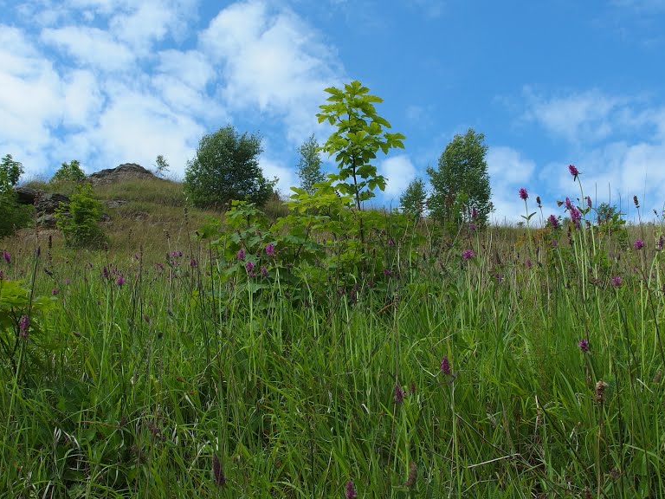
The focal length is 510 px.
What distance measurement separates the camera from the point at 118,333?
11.5 feet

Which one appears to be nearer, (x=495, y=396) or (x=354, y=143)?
(x=495, y=396)

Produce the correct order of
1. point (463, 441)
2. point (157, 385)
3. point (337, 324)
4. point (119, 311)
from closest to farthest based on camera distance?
point (463, 441), point (157, 385), point (337, 324), point (119, 311)

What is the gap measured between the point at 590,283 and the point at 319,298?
1955mm

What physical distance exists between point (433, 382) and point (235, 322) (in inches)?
56.8

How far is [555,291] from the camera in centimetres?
330

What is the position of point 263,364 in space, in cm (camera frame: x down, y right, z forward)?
(62, -37, 279)

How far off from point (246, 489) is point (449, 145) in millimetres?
34503

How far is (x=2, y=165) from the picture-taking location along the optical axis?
48.4 ft

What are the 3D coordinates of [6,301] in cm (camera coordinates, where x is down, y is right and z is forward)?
(28, -172, 279)

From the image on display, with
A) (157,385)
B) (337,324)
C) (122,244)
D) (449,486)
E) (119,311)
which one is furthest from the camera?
(122,244)

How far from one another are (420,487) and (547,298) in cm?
168

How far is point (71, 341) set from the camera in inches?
129

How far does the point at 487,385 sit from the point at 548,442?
14.0 inches

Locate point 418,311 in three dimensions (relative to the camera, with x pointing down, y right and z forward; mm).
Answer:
(440, 614, 3619)

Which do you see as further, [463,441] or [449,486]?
[463,441]

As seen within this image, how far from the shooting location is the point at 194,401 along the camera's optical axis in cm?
271

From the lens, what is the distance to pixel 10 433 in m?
2.47

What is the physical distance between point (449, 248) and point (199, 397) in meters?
3.20

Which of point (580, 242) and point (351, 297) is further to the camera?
point (351, 297)

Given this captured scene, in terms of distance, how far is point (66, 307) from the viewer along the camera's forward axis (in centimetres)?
400

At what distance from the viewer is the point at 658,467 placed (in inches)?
68.7

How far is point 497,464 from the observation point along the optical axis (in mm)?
2025
